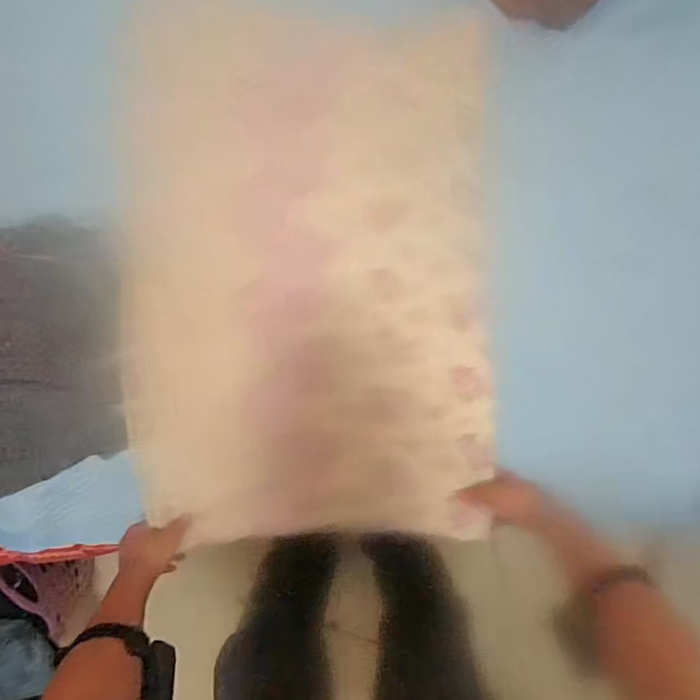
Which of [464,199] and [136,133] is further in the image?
[464,199]

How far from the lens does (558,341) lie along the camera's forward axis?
3.244ft

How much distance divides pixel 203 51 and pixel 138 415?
471 millimetres

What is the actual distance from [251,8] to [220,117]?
0.127 meters

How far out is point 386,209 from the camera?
68.7cm

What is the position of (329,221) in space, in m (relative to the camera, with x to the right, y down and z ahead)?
(-0.030, -0.176, 0.693)

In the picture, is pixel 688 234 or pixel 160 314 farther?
pixel 688 234

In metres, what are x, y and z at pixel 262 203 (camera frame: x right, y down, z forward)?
(-0.122, -0.199, 0.684)

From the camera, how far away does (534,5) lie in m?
0.763

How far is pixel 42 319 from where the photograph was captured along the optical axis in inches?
25.40

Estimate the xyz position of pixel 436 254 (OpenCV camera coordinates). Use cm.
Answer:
(12.1, -12.8, 68.1)

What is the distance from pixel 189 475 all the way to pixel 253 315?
25.4 cm

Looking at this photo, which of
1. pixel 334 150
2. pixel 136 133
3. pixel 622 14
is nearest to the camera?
pixel 136 133

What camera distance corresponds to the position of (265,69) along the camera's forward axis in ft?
2.136

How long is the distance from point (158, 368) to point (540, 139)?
0.744 meters

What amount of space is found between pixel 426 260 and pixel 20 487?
677 millimetres

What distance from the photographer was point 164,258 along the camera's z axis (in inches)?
25.68

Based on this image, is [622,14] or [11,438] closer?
[11,438]

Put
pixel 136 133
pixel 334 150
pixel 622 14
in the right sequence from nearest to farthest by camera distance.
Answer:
pixel 136 133 < pixel 334 150 < pixel 622 14

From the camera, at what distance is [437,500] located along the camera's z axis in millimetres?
668

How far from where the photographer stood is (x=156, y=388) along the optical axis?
655 millimetres

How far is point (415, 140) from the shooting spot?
66.8cm

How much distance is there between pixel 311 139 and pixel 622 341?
0.686m
